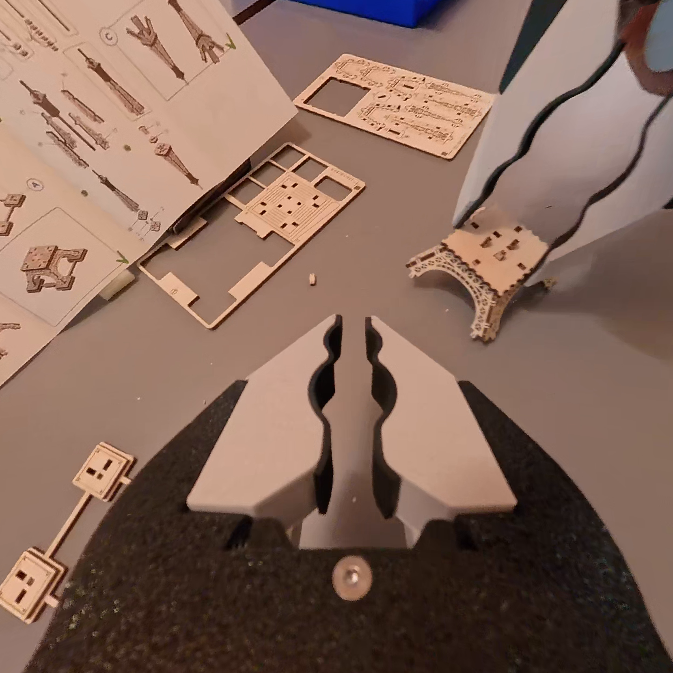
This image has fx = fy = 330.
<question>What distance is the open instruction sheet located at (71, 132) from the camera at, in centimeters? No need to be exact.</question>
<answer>approximately 23 centimeters</answer>
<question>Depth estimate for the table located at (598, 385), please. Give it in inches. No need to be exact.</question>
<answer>approximately 7 inches</answer>
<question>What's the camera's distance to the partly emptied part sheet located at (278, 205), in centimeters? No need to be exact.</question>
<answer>approximately 27 centimeters</answer>
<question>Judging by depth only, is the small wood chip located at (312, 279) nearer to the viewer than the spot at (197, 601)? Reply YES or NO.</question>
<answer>NO</answer>
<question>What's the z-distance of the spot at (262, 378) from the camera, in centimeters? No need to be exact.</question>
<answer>approximately 10 centimeters</answer>
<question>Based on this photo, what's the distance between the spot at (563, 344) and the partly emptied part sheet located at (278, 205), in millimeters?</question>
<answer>approximately 227 millimeters</answer>
